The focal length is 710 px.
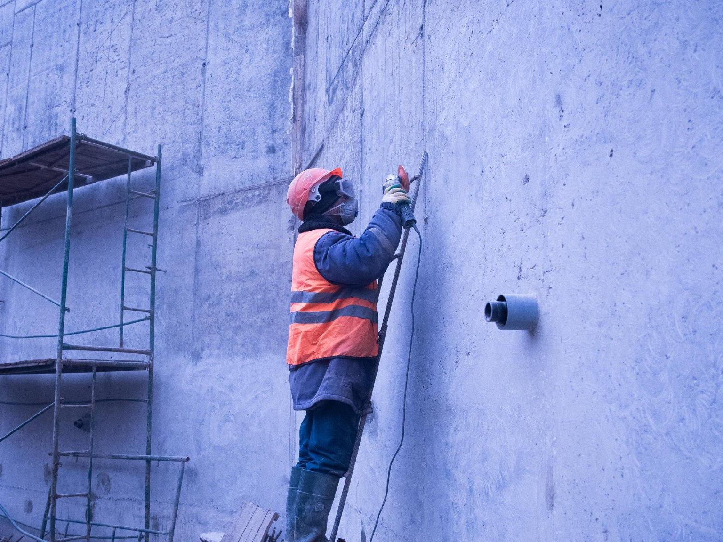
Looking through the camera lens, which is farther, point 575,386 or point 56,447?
point 56,447

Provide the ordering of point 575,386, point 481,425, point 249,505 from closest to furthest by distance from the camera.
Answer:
point 575,386 < point 481,425 < point 249,505

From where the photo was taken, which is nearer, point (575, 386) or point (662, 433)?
point (662, 433)

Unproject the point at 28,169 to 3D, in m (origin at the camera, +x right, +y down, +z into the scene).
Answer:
(-3.27, -1.00, 6.86)

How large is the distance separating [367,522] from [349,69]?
2.68 meters

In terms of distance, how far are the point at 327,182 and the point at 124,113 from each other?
4741 millimetres

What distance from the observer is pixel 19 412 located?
7467mm

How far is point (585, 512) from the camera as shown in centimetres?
170

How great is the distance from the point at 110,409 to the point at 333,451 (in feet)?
14.4

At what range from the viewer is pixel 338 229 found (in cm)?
317

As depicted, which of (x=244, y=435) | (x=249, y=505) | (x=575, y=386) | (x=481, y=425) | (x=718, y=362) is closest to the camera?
(x=718, y=362)

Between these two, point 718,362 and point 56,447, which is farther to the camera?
point 56,447

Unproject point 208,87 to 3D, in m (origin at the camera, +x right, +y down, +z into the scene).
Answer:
(-1.44, -1.72, 6.64)

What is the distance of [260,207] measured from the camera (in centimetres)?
606

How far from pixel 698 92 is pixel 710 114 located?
6 cm

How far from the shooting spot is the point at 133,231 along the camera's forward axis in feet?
20.6

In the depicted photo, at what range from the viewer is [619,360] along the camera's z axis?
1.61m

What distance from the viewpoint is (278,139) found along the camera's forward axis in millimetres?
6106

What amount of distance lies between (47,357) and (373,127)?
5.04m

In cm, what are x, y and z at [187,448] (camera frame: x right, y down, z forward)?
(-150, 152, 606)

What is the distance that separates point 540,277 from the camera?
1.97 m

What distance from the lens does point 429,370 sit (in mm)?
2816

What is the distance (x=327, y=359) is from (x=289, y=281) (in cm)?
290
